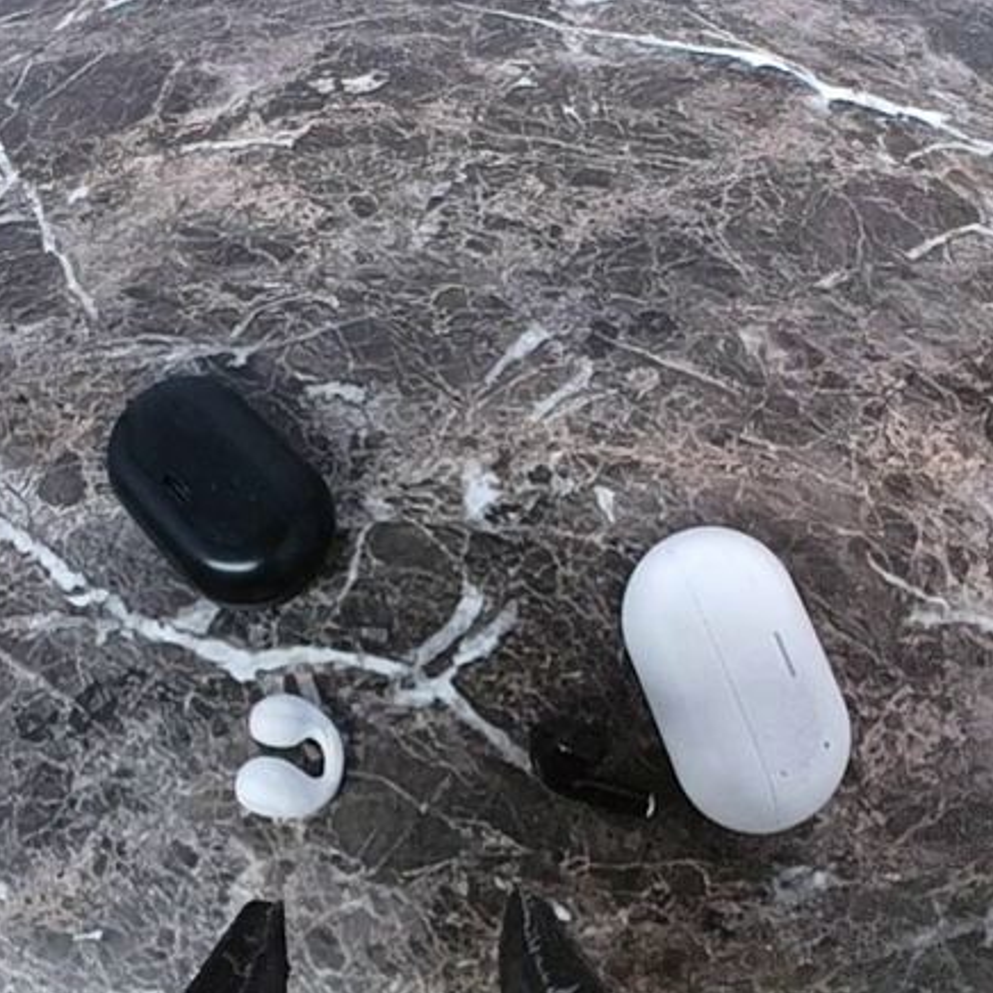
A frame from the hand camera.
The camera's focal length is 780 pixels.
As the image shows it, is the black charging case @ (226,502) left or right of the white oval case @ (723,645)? left
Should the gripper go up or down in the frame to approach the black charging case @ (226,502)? up
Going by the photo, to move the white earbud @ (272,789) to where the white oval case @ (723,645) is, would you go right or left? right
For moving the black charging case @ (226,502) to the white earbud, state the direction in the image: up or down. down
